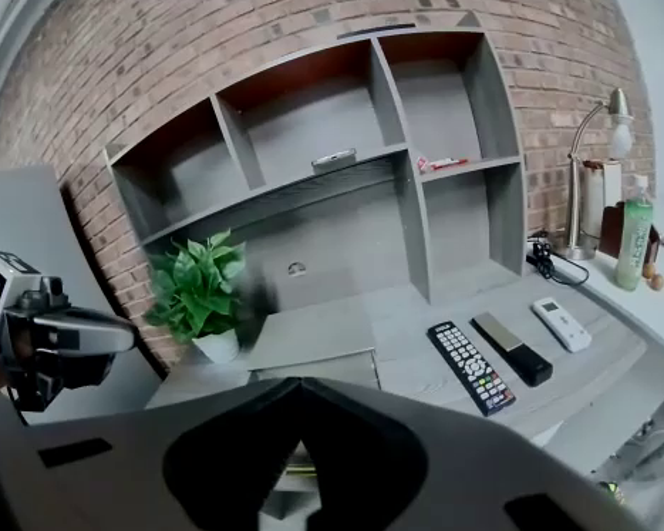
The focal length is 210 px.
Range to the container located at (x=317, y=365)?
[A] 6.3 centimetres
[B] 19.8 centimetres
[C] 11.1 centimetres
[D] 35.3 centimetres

D

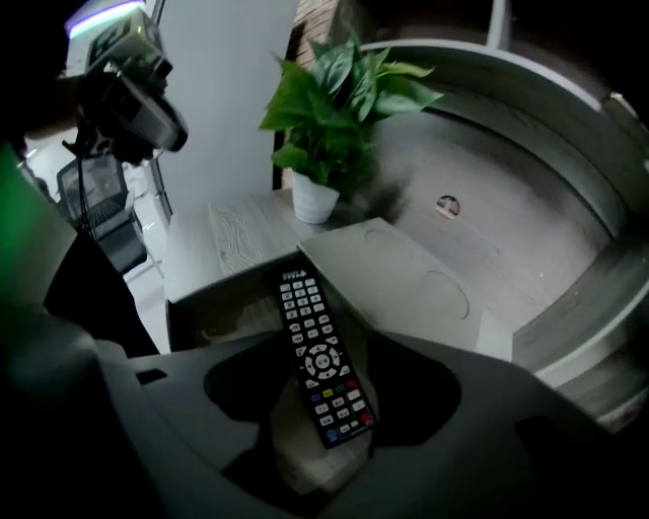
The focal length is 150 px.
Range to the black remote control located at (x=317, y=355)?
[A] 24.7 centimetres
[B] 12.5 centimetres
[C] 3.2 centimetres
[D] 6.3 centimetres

B

